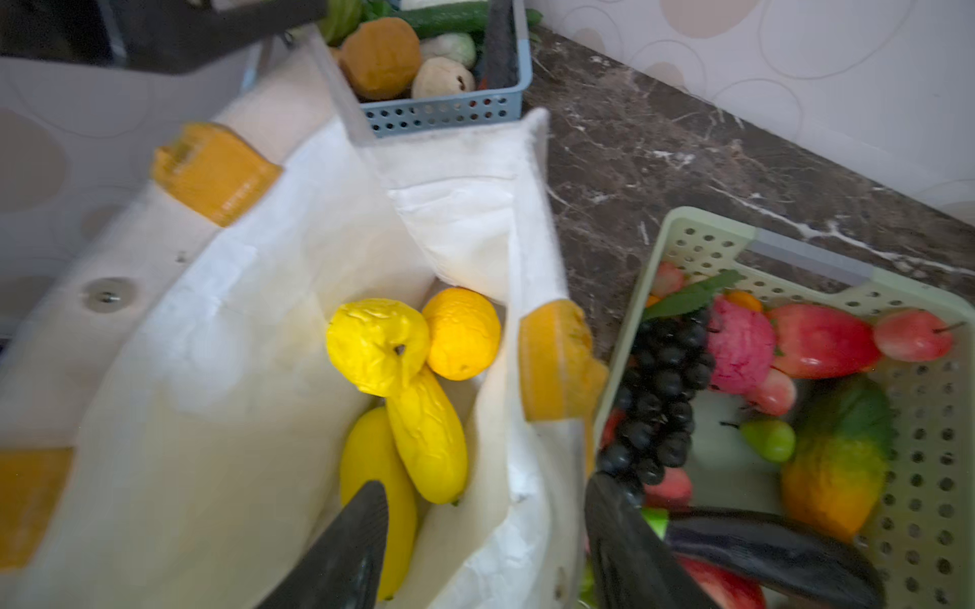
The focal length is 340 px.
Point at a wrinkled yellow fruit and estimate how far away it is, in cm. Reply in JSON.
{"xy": [428, 432], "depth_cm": 25.5}
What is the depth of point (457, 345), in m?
0.264
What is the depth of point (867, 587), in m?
0.199
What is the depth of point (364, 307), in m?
0.240
